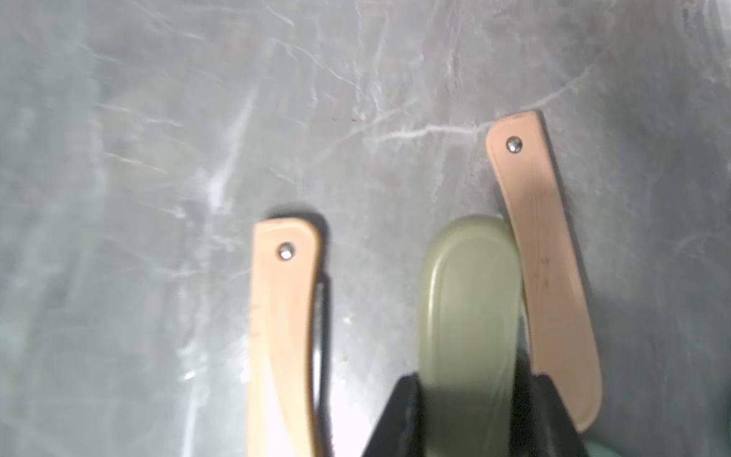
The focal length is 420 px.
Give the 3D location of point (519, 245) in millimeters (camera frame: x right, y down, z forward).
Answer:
(53, 6, 138)

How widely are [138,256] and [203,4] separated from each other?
0.090 meters

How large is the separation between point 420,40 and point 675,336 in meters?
0.136

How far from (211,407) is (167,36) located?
126 millimetres

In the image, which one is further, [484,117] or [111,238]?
[111,238]

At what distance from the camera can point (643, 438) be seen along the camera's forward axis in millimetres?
133

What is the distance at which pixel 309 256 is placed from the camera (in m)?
0.152

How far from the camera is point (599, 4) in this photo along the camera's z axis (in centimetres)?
14.2

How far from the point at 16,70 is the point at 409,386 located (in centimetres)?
18.5

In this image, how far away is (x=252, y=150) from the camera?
16.5 centimetres

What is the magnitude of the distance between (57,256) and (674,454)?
0.715ft

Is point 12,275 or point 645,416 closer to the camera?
point 645,416

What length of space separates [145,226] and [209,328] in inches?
1.61

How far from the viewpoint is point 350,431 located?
0.501 feet

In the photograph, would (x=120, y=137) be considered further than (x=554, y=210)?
Yes

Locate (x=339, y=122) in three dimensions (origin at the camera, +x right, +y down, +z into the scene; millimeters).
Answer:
(-8, -38, 159)

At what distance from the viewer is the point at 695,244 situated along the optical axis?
0.432ft

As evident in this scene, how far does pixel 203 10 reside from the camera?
172mm

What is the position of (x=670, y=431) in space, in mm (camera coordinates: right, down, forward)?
(101, 64, 131)

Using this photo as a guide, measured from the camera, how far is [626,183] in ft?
0.450

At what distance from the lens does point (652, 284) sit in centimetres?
13.4
